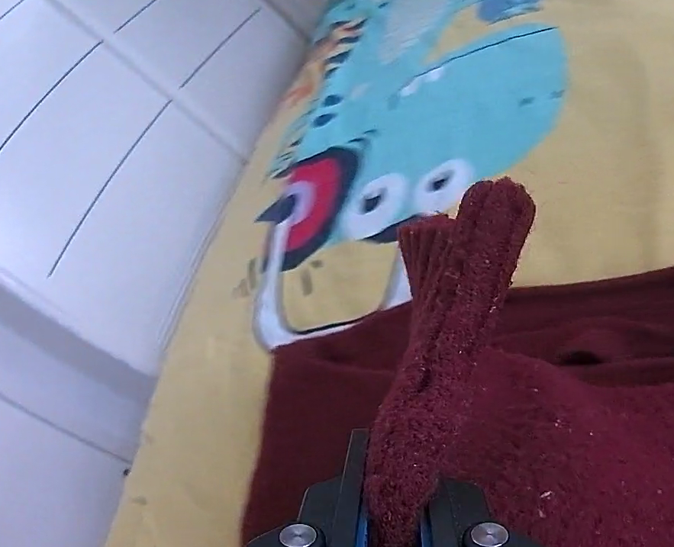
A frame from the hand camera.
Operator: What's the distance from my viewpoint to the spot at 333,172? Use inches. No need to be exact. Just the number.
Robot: 27
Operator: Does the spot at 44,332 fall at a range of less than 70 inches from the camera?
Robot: Yep.
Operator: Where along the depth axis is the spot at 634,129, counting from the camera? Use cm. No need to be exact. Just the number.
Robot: 33
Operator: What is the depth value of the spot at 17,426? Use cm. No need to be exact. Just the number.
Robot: 127
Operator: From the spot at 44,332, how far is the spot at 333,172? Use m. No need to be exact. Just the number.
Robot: 1.07
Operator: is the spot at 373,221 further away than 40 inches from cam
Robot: Nope.
